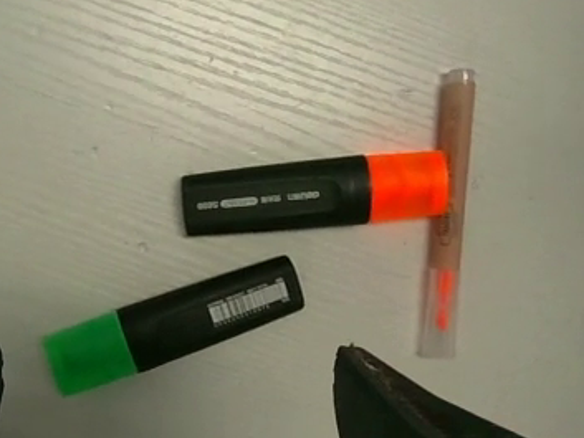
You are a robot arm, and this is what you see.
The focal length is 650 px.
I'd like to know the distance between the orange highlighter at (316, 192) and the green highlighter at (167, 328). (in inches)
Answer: 3.1in.
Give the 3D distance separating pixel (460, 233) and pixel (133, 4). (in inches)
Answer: 6.3in.
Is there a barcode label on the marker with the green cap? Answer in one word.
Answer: Yes
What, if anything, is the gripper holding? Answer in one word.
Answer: Nothing
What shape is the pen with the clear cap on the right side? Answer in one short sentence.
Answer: It is long, thin and straight.
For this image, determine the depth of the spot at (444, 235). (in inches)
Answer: 11.1in.
